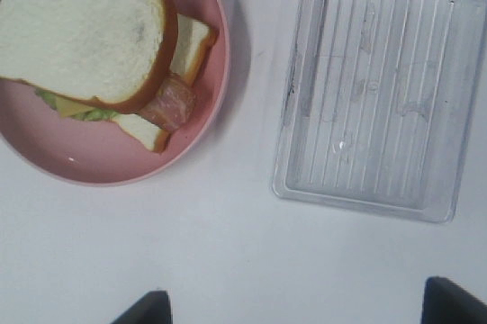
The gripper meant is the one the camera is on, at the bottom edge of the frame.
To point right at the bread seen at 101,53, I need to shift 13 cm to the left and 5 cm up.
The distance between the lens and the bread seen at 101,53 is 31 cm.
